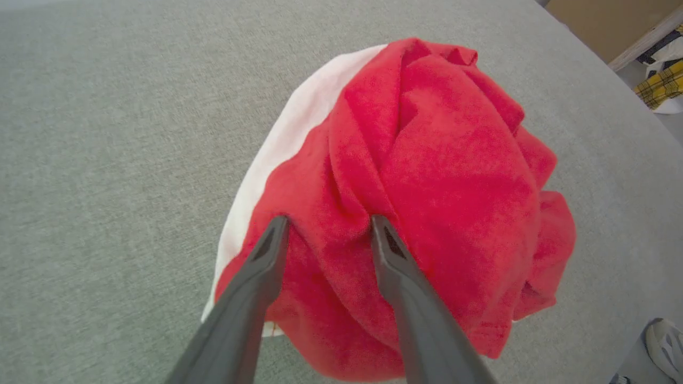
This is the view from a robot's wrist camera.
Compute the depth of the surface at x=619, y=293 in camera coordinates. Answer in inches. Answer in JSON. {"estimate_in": 7.7}
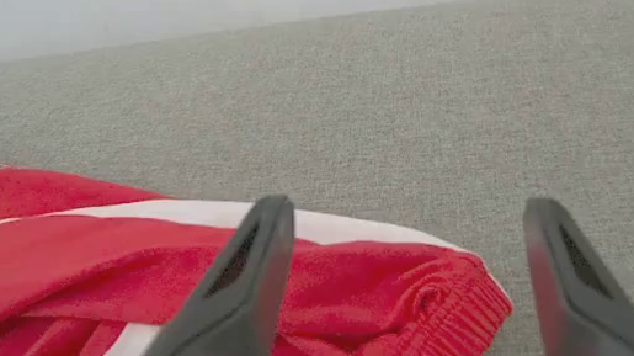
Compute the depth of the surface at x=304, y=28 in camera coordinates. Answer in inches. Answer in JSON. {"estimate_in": 16.1}
